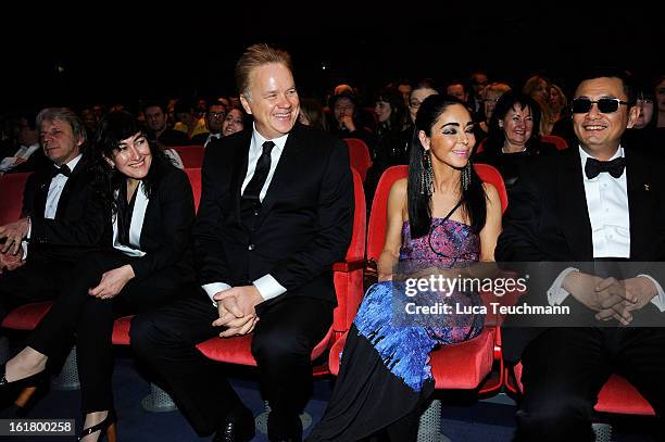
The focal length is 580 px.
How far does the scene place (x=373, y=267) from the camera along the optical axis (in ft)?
8.29

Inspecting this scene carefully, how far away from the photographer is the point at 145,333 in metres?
2.24

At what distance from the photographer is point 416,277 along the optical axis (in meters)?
2.23

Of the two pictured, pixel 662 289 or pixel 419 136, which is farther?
pixel 419 136

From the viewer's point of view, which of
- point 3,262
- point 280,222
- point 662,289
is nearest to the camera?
point 662,289

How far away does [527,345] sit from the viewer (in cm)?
198

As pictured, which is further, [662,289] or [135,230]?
[135,230]

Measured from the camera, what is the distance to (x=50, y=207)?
311cm

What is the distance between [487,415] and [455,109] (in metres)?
1.43

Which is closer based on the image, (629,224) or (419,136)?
(629,224)

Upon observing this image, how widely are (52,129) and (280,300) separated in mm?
1750

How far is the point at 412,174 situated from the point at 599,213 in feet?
2.51

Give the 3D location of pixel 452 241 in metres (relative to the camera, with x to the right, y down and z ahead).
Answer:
(0.50, 0.09, 2.39)

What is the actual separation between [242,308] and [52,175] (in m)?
1.64

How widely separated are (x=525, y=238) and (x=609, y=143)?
0.46 metres

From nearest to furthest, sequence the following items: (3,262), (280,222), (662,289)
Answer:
(662,289) → (280,222) → (3,262)

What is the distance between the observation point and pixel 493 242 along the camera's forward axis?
2.40m

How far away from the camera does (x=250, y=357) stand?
2.19m

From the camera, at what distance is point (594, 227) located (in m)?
2.12

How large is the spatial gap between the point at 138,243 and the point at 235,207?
1.93ft

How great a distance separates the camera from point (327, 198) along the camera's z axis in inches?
94.7

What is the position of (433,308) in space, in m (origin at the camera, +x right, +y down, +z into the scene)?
(0.36, 0.32, 2.10)

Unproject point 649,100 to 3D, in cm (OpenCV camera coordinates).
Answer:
(208, -79, 381)
